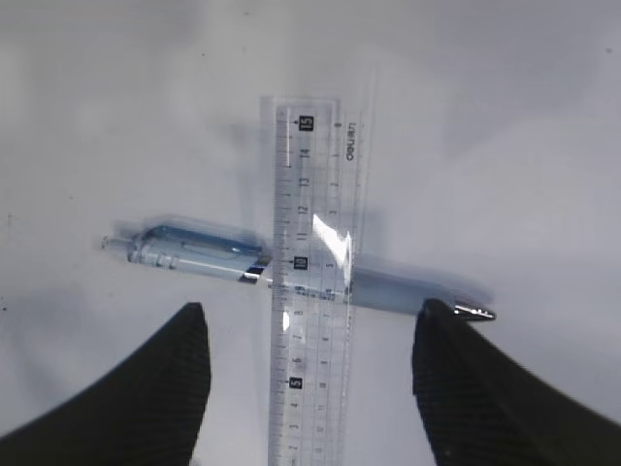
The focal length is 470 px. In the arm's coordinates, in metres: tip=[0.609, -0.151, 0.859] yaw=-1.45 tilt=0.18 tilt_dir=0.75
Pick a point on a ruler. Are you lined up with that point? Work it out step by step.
Ruler: at (317, 138)
Spot straight below the gripper: (321, 240)
Offset right in the image ~ -0.001 m
Offset up in the image ~ 0.037 m
Image right, in the arm's axes = (cos(yaw), sin(yaw)) = (cos(-1.45), sin(-1.45)) = (0.121, -0.993)
Image up, in the arm's axes = (-sin(yaw), cos(yaw)) = (0.993, 0.121)
Move = offset right * image right + offset up * image up = -0.001 * (0.121, -0.993) + 0.037 * (0.993, 0.121) = (0.037, 0.005) m
New position = tip + move = (0.609, -0.151) + (0.037, 0.005) = (0.646, -0.146) m
Distance to move = sqrt(0.037**2 + 0.005**2) = 0.037 m
Lined up (within 0.02 m)? 0.037 >= 0.02, so no
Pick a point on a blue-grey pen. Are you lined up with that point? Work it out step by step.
Blue-grey pen: at (165, 247)
Spot straight below the gripper: (321, 240)
Offset right in the image ~ -0.059 m
Offset up in the image ~ -0.004 m
Image right, in the arm's axes = (cos(yaw), sin(yaw)) = (cos(-1.45), sin(-1.45)) = (0.121, -0.993)
Image up, in the arm's axes = (-sin(yaw), cos(yaw)) = (0.993, 0.121)
Move = offset right * image right + offset up * image up = -0.059 * (0.121, -0.993) + (-0.004) * (0.993, 0.121) = (-0.011, 0.058) m
New position = tip + move = (0.609, -0.151) + (-0.011, 0.058) = (0.598, -0.093) m
Distance to move = sqrt((-0.011)**2 + 0.058**2) = 0.059 m
Lined up (within 0.02 m)? 0.059 >= 0.02, so no
